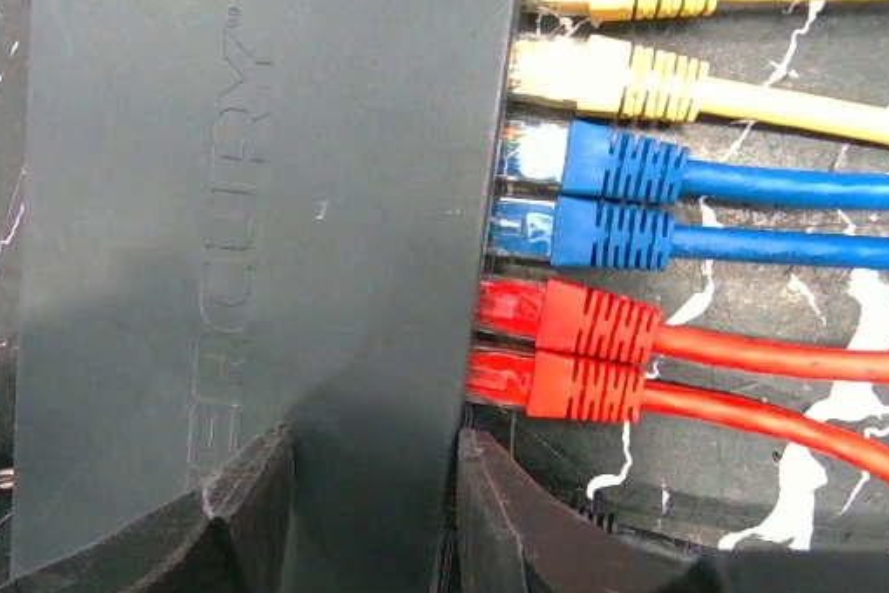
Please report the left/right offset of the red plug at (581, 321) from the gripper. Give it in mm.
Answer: For the red plug at (581, 321): 40 millimeters to the right.
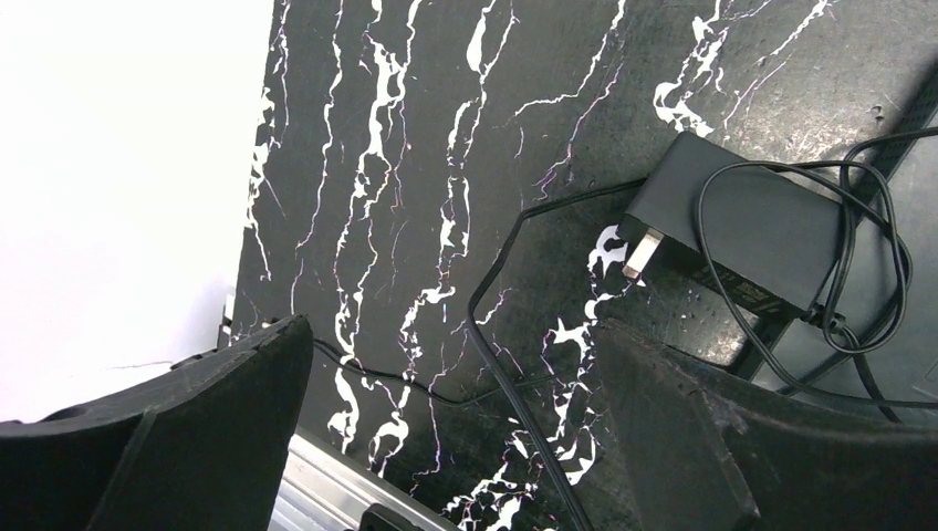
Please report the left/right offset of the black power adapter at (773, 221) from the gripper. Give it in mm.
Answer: For the black power adapter at (773, 221): 118 millimeters to the right.
